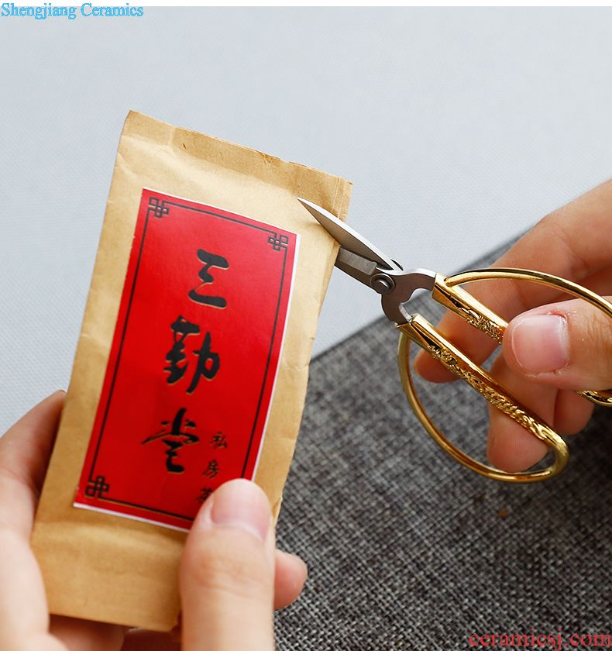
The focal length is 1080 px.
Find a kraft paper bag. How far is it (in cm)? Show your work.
Position in the image: (179, 364)
Opposite edges: (97, 620), (245, 147)
Apparent size = sqrt((245 - 97)^2 + (620 - 147)^2) = 496 px
Actual size ≈ 11.6 cm
Distance = focal length * actual size / apparent size = 1080 * 11.6 / 496 = 25.3 cm
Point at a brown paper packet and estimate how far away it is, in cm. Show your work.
Position in the image: (132, 546)
Opposite edges: (90, 616), (245, 147)
Apparent size = sqrt((245 - 90)^2 + (616 - 147)^2) = 494 px
Actual size ≈ 11.6 cm
Distance = focal length * actual size / apparent size = 1080 * 11.6 / 494 = 25.4 cm
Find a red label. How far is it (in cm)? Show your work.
Position in the image: (188, 359)
Opposite edges: (146, 520), (228, 213)
Apparent size = sqrt((228 - 146)^2 + (520 - 213)^2) = 318 px
Actual size ≈ 7.5 cm
Distance = focal length * actual size / apparent size = 1080 * 7.5 / 318 = 25.5 cm
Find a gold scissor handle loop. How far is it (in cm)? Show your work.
Position in the image: (482, 387)
Opposite edges: (398, 328), (553, 476)
Apparent size = sqrt((553 - 398)^2 + (476 - 328)^2) = 214 px
Actual size ≈ 6.0 cm
Distance = focal length * actual size / apparent size = 1080 * 6.0 / 214 = 30.3 cm
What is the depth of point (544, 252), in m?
0.348
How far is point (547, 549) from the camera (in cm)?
32.9
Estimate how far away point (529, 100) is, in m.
0.412
